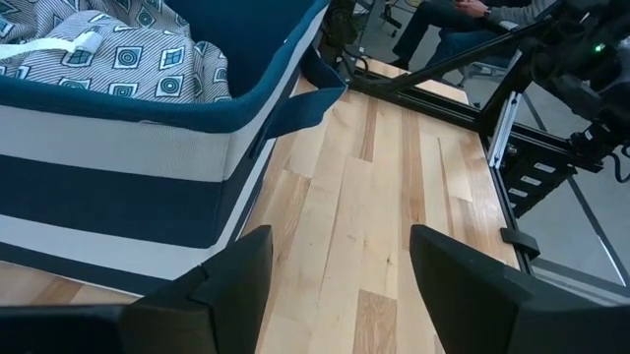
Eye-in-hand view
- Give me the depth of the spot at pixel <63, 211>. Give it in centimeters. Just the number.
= 15.7
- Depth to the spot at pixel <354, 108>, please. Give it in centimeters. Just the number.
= 63.2
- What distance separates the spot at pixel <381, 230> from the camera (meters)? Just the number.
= 0.431
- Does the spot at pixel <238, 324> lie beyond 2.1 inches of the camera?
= yes
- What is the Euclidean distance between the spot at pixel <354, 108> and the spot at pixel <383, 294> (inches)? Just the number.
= 15.0
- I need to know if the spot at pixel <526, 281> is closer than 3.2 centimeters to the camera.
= no
